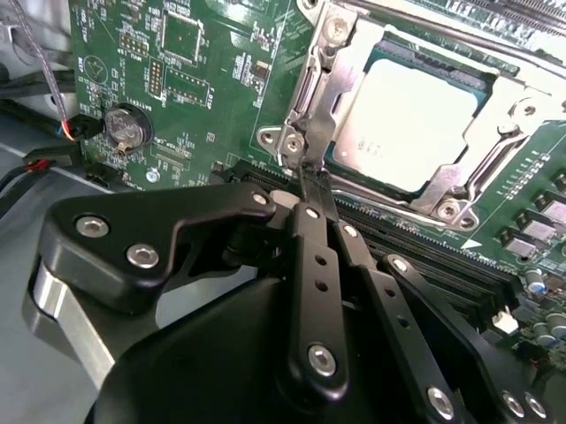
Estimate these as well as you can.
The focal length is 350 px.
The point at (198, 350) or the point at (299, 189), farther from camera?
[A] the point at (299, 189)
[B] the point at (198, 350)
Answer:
[A]
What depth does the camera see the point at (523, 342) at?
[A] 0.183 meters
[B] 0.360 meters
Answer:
[A]
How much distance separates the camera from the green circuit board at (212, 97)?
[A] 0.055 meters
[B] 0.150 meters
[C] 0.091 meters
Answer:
[B]
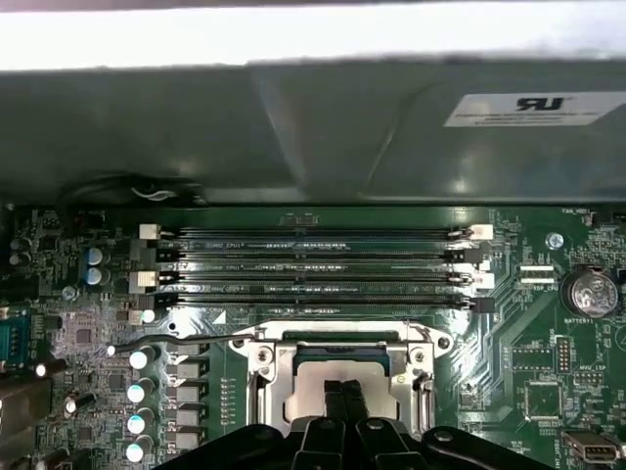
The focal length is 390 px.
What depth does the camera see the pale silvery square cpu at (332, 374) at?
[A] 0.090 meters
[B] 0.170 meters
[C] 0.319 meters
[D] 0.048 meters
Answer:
[B]
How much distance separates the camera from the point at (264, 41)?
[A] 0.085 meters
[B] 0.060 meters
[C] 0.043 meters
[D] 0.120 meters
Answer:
[B]
